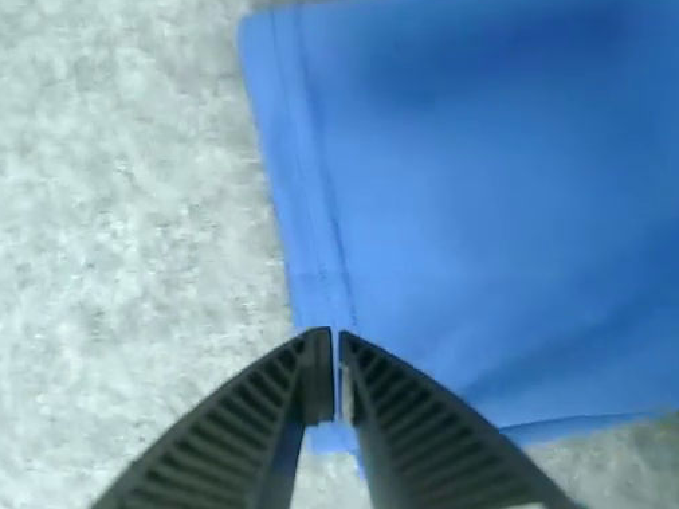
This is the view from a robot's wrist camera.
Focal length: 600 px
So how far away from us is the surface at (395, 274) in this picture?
0.195 meters
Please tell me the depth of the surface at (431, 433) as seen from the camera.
0.099 meters
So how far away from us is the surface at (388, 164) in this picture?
0.188 meters
